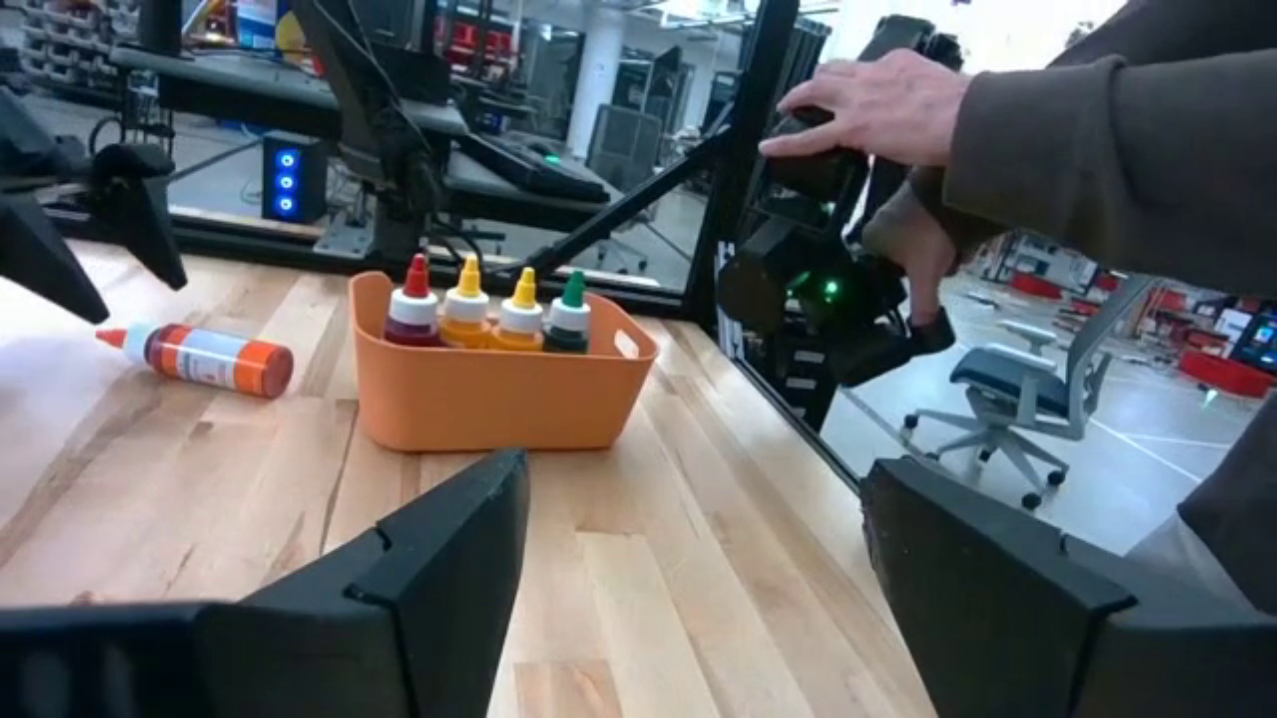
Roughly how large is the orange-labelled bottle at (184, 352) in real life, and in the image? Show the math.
Real size ~ 13.9 cm
Edges: (96, 334), (289, 375)
Size in the image = sqrt((289 - 96)**2 + (375 - 334)**2) = 197 px
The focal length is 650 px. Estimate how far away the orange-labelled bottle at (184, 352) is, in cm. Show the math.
Depth = focal length * real size / size in the image = 650 * 13.9 / 197 = 45.9 cm
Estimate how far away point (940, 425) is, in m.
2.41
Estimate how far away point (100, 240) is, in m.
0.61
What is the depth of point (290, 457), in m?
0.40
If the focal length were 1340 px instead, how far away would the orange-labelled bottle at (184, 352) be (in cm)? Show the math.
Depth = focal length * real size / size in the image = 1340 * 13.9 / 197 = 94.5 cm
